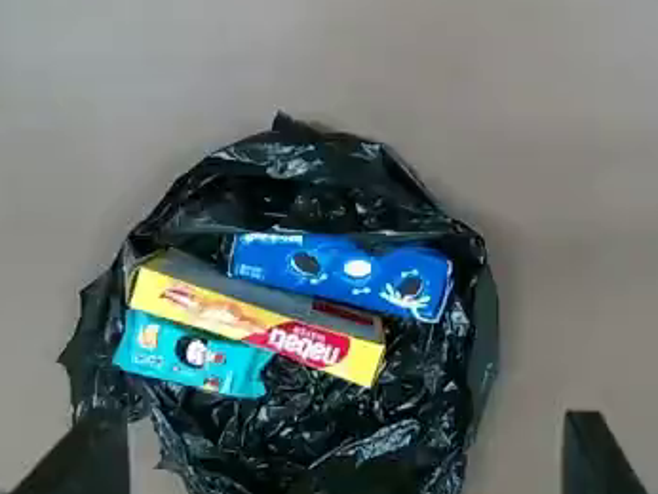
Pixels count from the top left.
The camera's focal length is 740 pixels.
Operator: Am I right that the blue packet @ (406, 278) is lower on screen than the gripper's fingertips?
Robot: no
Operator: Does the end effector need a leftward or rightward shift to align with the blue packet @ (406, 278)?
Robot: right
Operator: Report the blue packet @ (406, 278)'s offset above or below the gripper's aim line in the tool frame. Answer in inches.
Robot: 3.2 down
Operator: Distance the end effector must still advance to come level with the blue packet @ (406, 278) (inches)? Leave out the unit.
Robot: 17.1
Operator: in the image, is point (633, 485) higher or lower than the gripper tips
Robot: lower
